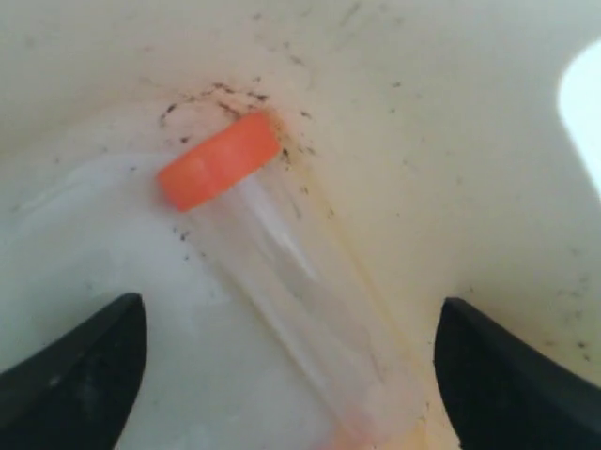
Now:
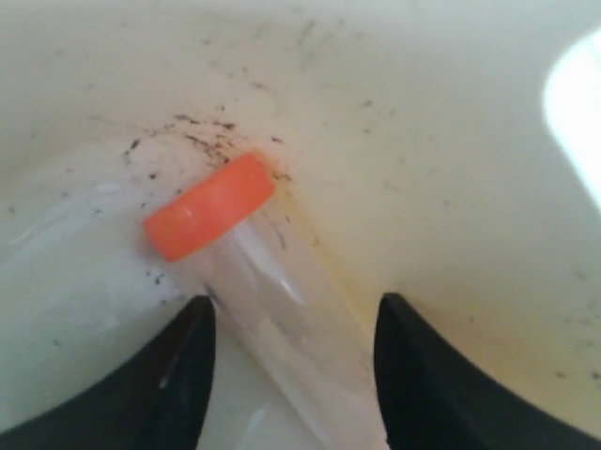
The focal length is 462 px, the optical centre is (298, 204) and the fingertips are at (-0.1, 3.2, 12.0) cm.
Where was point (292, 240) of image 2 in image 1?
[307, 211]
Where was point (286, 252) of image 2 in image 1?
[301, 222]
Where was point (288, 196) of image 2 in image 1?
[309, 169]
